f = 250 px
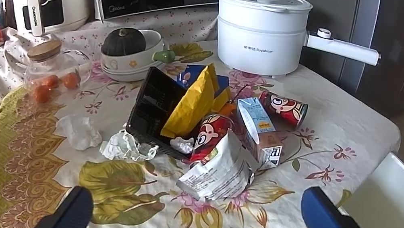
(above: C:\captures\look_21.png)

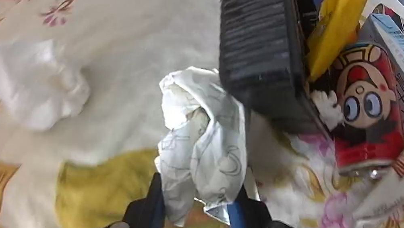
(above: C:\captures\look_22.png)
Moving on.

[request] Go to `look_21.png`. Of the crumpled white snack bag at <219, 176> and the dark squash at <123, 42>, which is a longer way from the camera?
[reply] I'd go with the dark squash.
